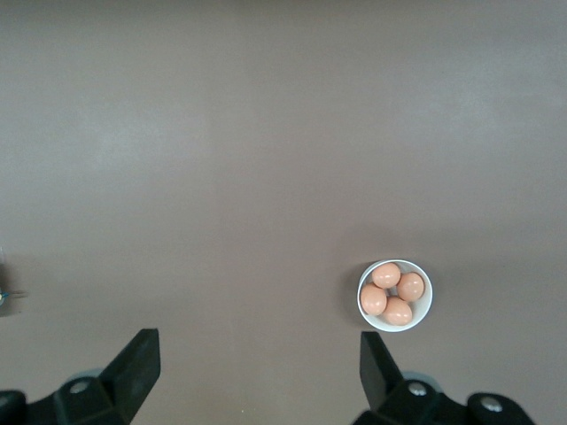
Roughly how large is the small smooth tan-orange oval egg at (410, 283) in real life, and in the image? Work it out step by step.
Physical size ~ 4.5 cm
Opposite edges: (410, 273), (410, 301)
Size in the image = 301 - 273 = 28 px
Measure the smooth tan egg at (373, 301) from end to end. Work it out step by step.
Physical size ~ 4.5 cm
Opposite edges: (373, 285), (373, 314)
Size in the image = 314 - 285 = 29 px
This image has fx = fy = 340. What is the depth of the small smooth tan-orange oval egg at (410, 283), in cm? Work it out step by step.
Distance from the camera = focal length * physical size / size in the image = 340 * 4.5 / 28 = 54.6 cm
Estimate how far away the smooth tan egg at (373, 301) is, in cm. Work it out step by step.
Distance from the camera = focal length * physical size / size in the image = 340 * 4.5 / 29 = 52.8 cm
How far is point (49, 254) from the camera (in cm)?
58.0
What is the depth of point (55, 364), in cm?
60.4
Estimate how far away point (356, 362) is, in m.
0.601
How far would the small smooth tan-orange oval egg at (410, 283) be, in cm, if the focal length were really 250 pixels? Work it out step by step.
Distance from the camera = focal length * physical size / size in the image = 250 * 4.5 / 28 = 40.2 cm
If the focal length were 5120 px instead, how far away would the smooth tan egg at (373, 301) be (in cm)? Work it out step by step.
Distance from the camera = focal length * physical size / size in the image = 5120 * 4.5 / 29 = 794.5 cm
